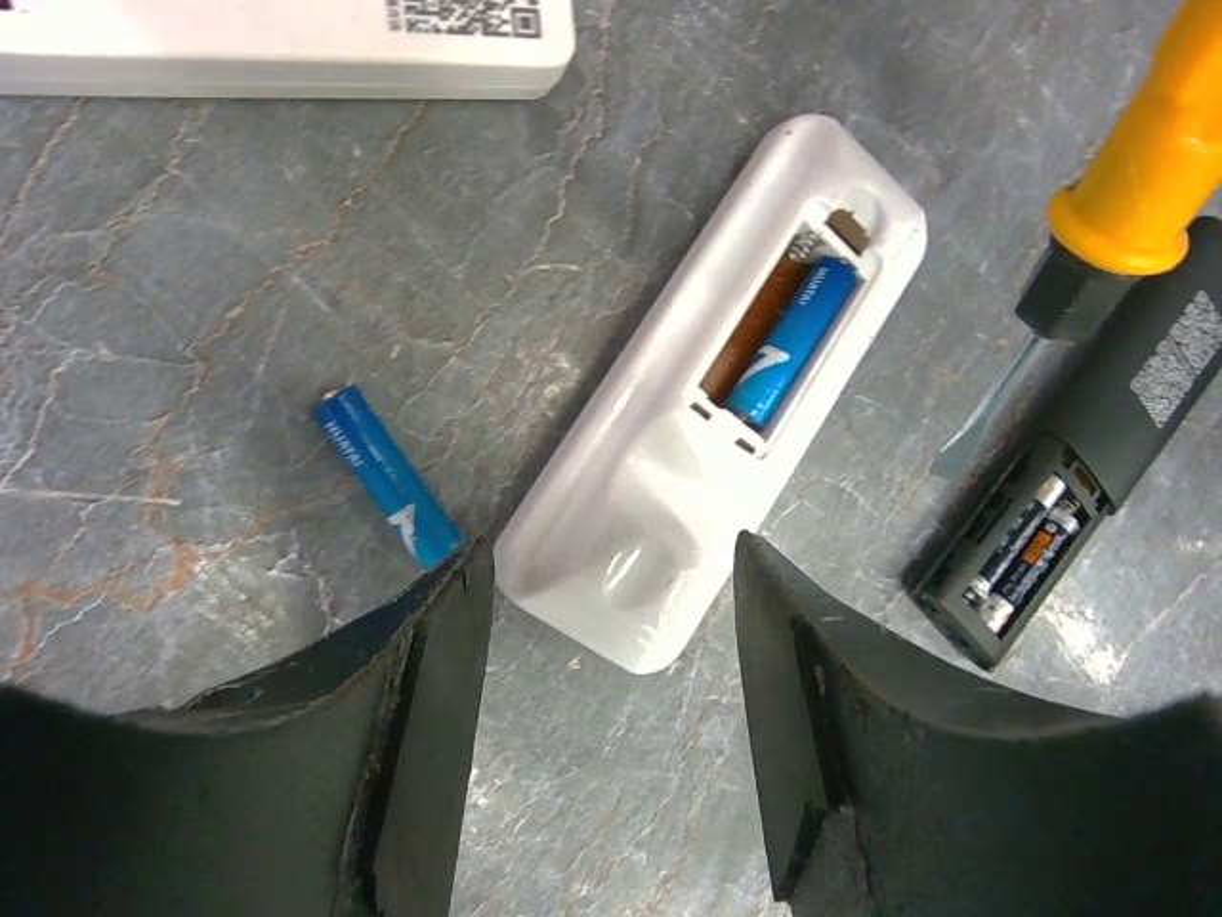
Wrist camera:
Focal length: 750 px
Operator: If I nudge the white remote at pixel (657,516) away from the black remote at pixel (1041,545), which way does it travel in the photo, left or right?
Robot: Left
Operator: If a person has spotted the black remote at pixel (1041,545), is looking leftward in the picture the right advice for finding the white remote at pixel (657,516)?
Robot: Yes
